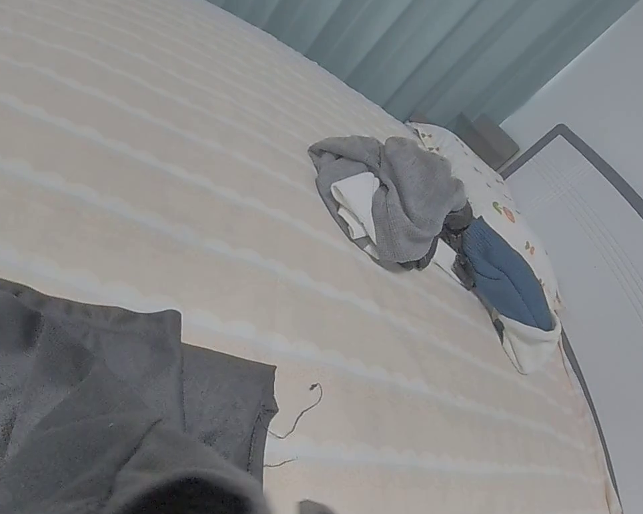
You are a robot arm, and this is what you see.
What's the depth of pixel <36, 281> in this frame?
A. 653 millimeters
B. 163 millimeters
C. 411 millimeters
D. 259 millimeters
B.
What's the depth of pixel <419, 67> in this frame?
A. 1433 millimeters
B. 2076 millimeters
A.
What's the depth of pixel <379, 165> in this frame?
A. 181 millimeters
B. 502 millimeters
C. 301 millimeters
B.
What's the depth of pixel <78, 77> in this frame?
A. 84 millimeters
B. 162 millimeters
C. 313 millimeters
C.
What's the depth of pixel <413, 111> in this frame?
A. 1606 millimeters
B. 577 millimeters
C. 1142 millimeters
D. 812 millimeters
A.
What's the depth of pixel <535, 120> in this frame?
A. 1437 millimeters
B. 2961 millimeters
A.
